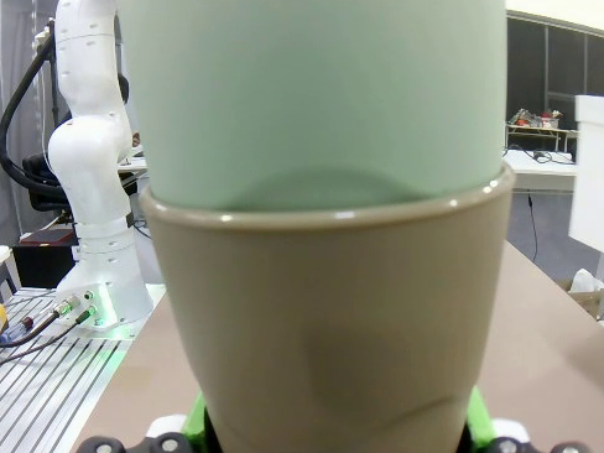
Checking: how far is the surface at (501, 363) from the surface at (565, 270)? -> 282.5 cm
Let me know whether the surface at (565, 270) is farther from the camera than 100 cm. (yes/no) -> yes
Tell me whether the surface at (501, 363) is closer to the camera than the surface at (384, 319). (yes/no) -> no
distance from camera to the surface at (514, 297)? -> 58.5 cm
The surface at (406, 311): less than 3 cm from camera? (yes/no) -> no
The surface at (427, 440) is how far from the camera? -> 7.7 cm
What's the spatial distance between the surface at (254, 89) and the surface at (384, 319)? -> 3.7 cm
